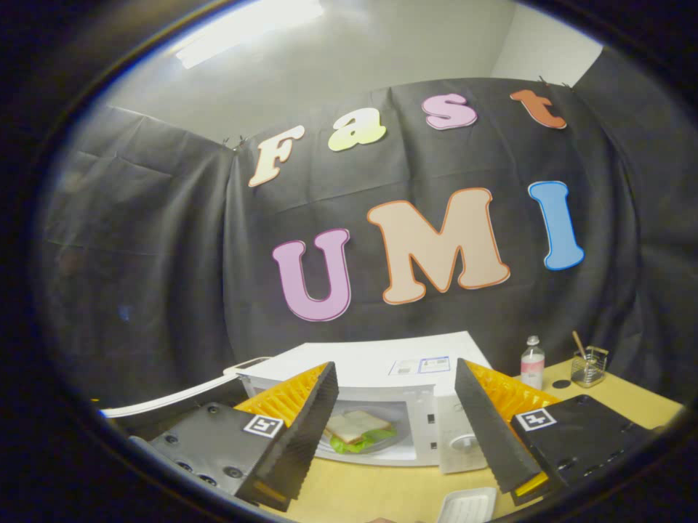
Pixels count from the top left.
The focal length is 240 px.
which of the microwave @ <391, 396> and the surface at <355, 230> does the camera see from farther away surface at <355, 230>
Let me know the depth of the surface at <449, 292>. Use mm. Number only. 568
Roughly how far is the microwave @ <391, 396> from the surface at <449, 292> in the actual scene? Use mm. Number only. 411
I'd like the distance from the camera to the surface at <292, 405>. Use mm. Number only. 91
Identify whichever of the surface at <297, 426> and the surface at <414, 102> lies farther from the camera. surface at <414, 102>
